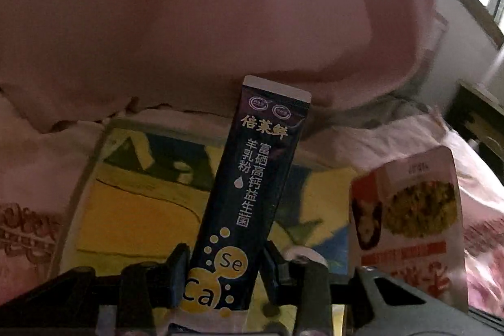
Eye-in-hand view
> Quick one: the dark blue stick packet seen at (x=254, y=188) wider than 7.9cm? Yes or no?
no
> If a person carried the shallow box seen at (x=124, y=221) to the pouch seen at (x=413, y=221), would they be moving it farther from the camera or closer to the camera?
closer
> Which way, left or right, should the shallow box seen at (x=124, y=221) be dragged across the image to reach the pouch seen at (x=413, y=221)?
right
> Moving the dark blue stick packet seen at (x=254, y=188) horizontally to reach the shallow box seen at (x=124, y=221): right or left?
left
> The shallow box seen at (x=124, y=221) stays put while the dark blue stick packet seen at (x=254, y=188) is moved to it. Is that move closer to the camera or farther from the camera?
farther
